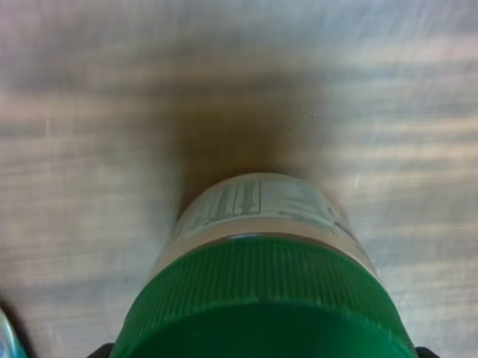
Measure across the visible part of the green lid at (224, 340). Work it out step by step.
True size ≈ 5.4 cm
Edges: (116, 340), (409, 340)
Apparent size = 409 - 116 = 293 px
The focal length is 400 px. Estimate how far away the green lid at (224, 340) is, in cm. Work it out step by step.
Distance from the camera = focal length * true size / apparent size = 400 * 5.4 / 293 = 7.4 cm
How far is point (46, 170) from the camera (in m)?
0.139
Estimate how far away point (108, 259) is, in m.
0.151
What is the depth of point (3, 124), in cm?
13.3
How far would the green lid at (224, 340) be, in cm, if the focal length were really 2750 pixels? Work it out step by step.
Distance from the camera = focal length * true size / apparent size = 2750 * 5.4 / 293 = 50.7 cm
